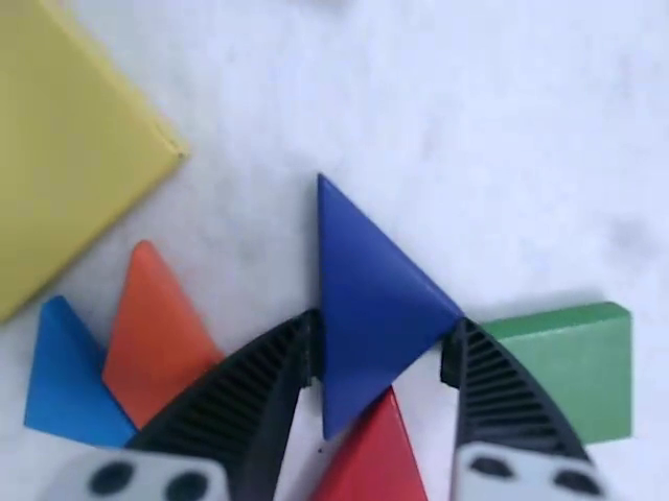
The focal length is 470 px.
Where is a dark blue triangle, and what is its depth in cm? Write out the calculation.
Location: (384, 308)
Edges: (321, 306), (455, 303)
Apparent span = √((455 − 321)² + (306 − 303)²) = 134 px
Actual span ≈ 3.0 cm
Depth = focal length × actual span / apparent span = 470 × 3.0 / 134 = 10.5 cm
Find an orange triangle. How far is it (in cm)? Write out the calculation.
Location: (161, 344)
Edges: (107, 358), (189, 301)
Apparent span = √((189 − 107)² + (358 − 301)²) = 100 px
Actual span ≈ 2.2 cm
Depth = focal length × actual span / apparent span = 470 × 2.2 / 100 = 10.3 cm
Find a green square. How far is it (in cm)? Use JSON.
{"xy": [575, 349], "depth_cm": 10.4}
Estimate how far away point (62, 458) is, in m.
0.122
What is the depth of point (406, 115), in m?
0.096
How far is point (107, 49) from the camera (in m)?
0.092
